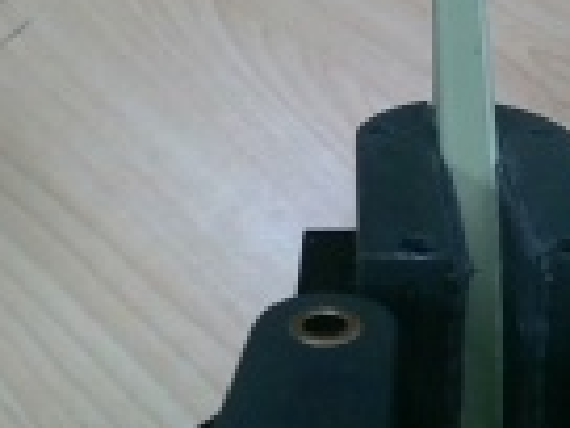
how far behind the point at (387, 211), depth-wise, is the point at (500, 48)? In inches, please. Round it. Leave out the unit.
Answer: 9
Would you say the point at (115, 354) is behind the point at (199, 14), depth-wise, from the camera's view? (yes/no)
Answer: No
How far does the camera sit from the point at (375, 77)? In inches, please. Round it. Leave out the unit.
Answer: 13
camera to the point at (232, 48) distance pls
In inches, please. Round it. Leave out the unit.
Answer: 14
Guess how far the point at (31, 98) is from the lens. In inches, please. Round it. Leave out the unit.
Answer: 15
